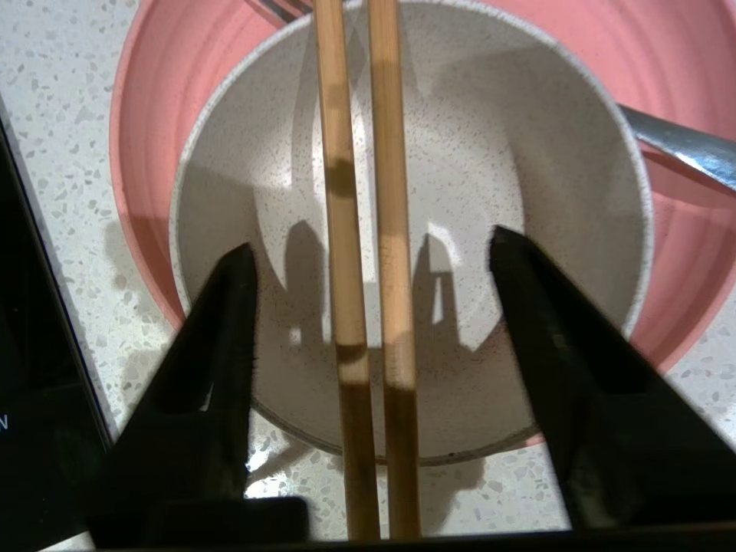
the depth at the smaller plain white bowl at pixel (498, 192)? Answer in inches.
6.6

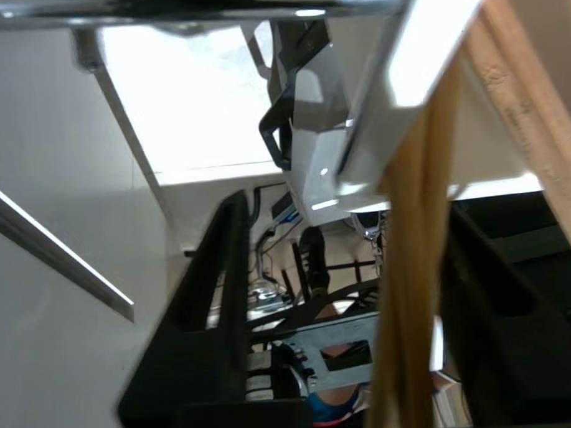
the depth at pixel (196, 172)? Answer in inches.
42.9

